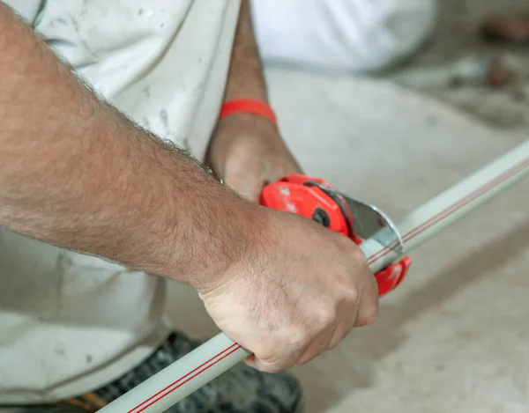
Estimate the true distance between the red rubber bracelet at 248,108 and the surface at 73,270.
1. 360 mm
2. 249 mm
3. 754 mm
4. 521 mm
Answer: 2
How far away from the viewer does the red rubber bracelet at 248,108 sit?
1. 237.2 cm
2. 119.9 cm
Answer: 2
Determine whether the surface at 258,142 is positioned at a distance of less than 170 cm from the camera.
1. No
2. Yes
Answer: 2
